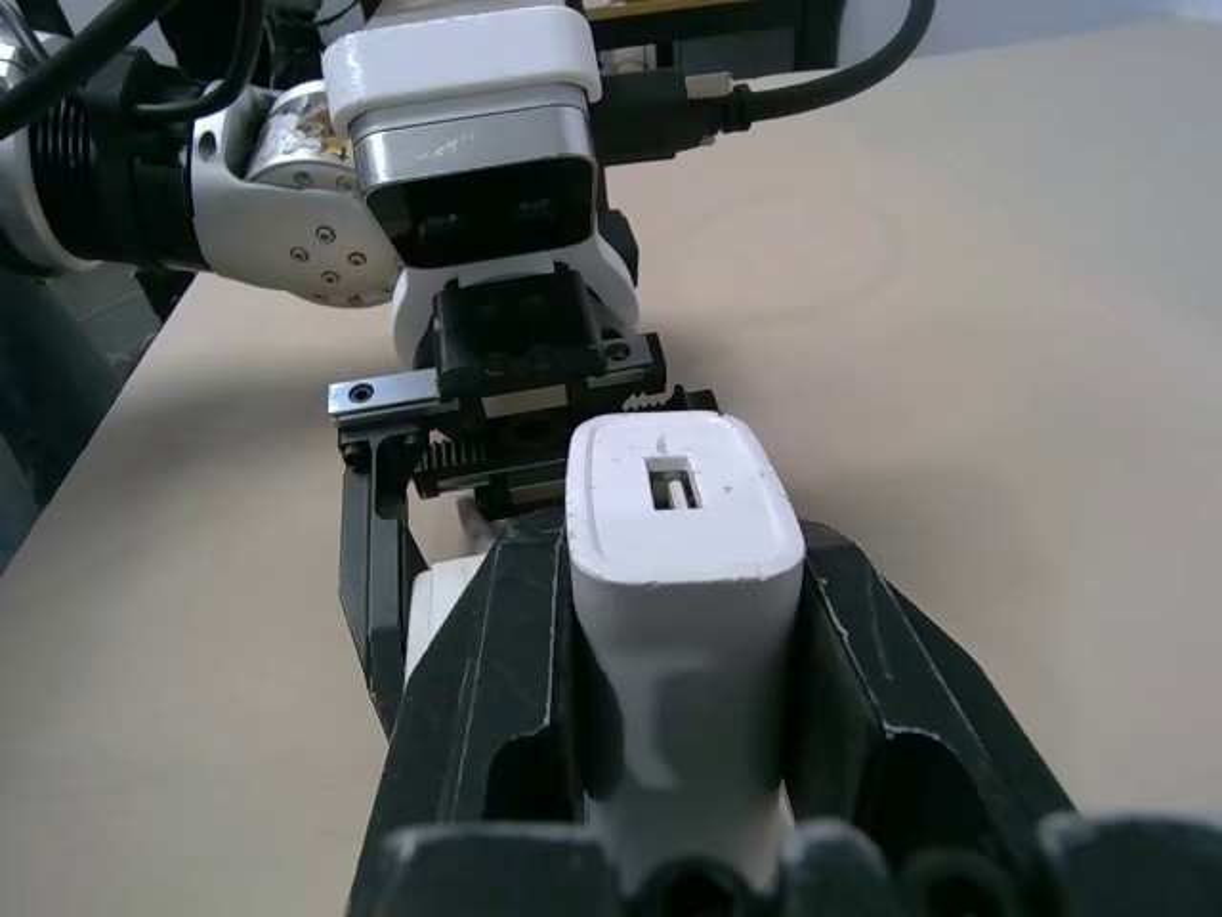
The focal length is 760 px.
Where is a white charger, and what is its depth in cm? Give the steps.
Position in the image: (684, 535)
Opposite edges: (594, 655), (785, 648)
Size in the image = sqrt((785 - 594)^2 + (655 - 648)^2) = 191 px
Physical size ≈ 1.8 cm
Distance = focal length * physical size / size in the image = 760 * 1.8 / 191 = 7.2 cm
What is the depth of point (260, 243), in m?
0.227
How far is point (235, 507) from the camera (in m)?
0.227
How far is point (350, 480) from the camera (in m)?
0.154
